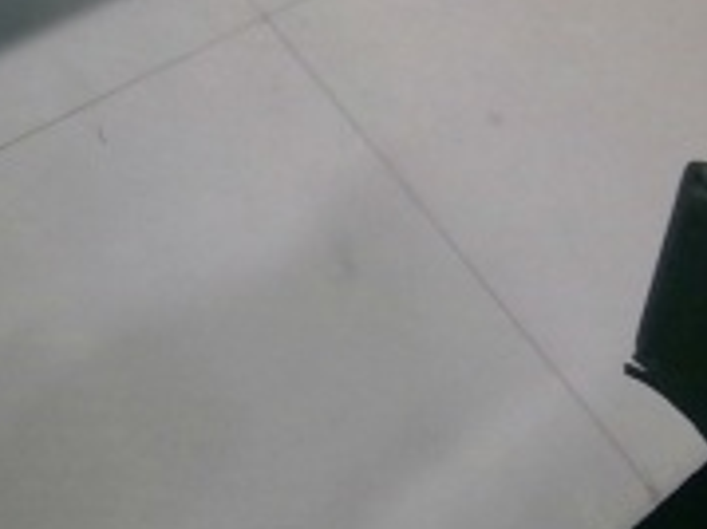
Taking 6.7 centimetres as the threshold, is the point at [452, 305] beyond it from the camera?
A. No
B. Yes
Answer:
B
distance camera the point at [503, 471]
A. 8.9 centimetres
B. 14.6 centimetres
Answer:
B
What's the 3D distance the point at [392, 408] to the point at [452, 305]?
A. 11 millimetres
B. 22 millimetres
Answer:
B
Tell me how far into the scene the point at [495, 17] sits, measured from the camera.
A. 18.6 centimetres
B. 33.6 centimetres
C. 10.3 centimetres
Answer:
A
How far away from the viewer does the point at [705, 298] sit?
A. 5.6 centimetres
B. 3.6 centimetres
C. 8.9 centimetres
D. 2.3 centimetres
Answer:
C
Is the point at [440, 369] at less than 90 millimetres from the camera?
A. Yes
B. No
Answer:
B
